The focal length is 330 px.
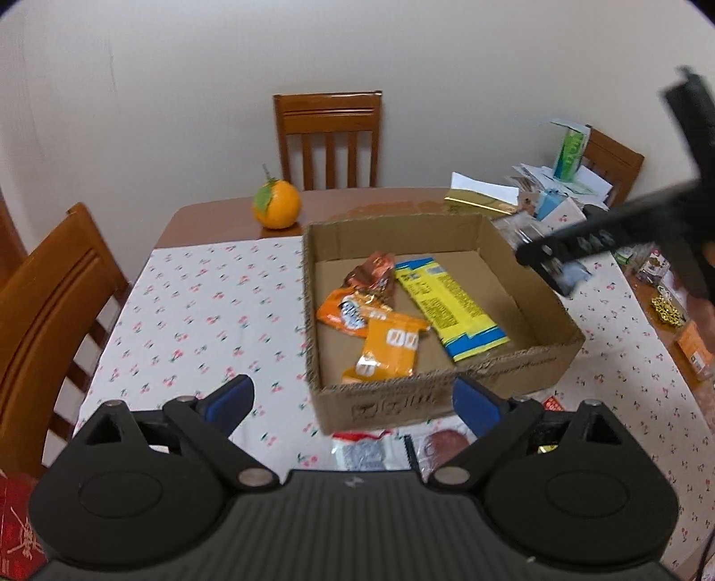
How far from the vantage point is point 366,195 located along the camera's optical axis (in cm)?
63.1

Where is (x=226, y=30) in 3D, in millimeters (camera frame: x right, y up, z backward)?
(-439, 928, -798)

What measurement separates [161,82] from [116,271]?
36.52 inches

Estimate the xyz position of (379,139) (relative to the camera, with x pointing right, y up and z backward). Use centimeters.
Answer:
(9.4, 58.8, -111.3)

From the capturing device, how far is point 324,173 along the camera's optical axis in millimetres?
1194

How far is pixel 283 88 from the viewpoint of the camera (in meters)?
0.993

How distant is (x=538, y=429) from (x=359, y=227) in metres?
0.368

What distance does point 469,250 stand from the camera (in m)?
0.468

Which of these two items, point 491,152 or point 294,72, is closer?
point 294,72

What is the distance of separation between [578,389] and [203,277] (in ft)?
1.643

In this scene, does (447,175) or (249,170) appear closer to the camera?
(249,170)

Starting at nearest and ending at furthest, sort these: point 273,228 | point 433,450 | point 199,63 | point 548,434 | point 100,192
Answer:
point 548,434 → point 433,450 → point 273,228 → point 199,63 → point 100,192

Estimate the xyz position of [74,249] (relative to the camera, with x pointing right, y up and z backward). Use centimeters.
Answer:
(-41.1, 7.5, -35.7)

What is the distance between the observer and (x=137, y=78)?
2.730ft

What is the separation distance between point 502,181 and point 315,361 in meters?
1.422

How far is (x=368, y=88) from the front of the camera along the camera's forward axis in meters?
1.033

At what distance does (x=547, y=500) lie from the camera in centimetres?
4.7

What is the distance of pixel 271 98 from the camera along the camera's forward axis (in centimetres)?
101.3

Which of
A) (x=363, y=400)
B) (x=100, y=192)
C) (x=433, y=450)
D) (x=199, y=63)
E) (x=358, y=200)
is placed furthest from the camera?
(x=100, y=192)

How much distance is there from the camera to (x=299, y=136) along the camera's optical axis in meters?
1.087

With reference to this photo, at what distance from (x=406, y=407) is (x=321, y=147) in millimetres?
1100

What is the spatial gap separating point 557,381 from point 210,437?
1.111ft

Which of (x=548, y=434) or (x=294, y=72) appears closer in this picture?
(x=548, y=434)
